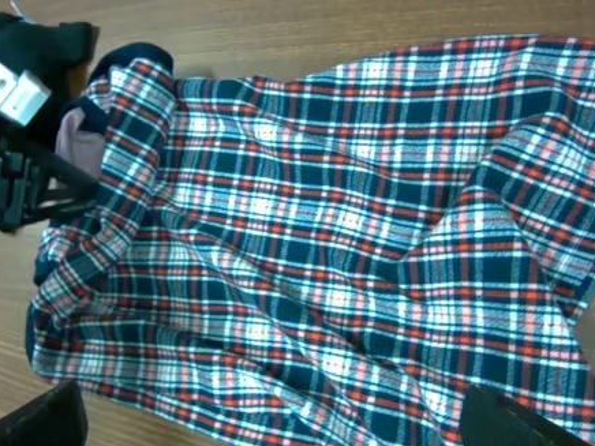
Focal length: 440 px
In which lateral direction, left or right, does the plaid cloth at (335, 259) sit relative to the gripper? right
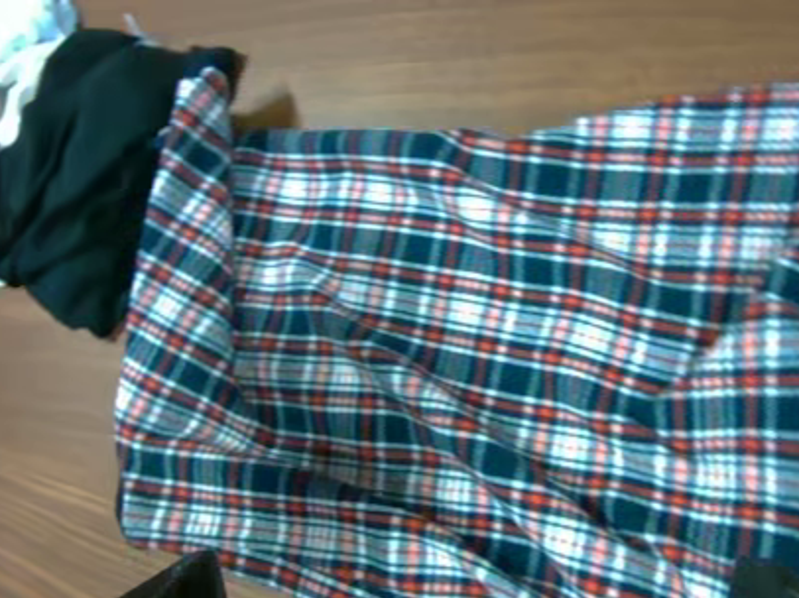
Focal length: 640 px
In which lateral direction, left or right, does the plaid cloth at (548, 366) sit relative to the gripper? right
